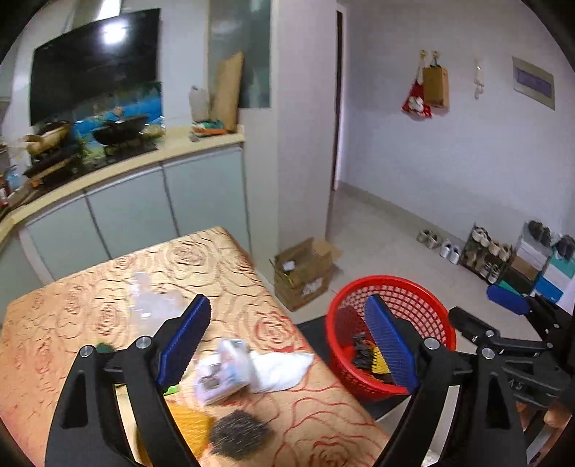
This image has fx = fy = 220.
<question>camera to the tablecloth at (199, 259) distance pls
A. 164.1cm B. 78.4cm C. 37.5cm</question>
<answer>C</answer>
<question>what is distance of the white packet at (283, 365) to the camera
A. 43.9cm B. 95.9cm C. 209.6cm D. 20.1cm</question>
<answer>D</answer>
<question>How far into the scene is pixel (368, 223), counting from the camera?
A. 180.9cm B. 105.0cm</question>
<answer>A</answer>
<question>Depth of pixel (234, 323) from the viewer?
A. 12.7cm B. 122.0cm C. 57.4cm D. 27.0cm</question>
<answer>D</answer>
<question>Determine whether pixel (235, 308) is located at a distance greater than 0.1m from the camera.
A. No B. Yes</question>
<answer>B</answer>
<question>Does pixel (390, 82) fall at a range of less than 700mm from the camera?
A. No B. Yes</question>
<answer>A</answer>
